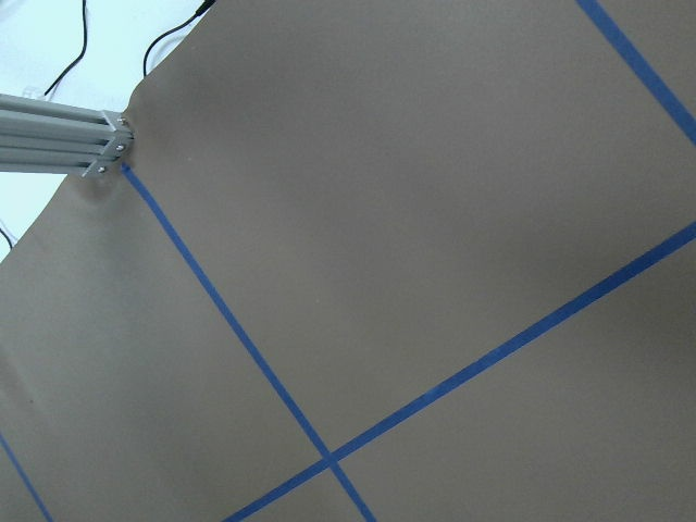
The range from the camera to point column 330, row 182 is 17.4 inches.
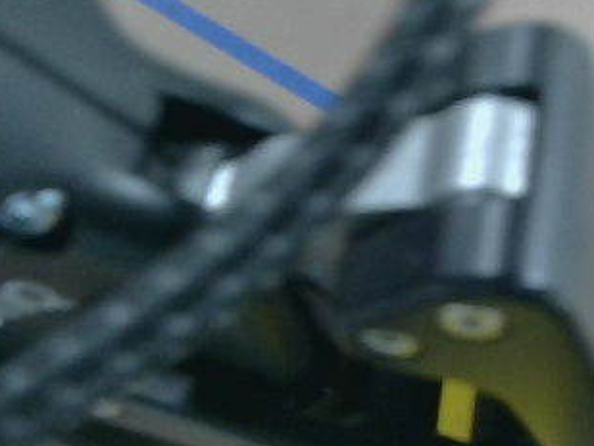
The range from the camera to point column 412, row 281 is 2.8 inches.
